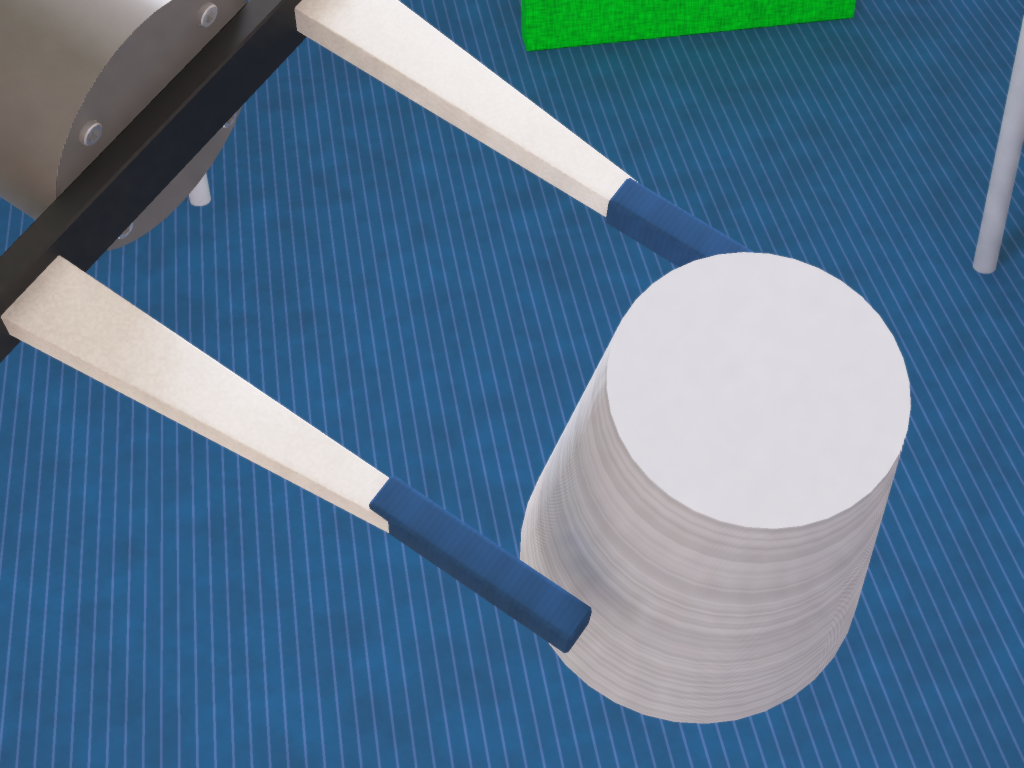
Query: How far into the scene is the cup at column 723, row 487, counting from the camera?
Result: 10.2 inches.
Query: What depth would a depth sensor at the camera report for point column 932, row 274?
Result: 81.6 inches.
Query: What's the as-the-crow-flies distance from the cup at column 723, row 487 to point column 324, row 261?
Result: 74.5 inches.
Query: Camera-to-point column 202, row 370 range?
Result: 12.0 inches.
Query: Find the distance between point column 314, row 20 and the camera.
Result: 13.4 inches.
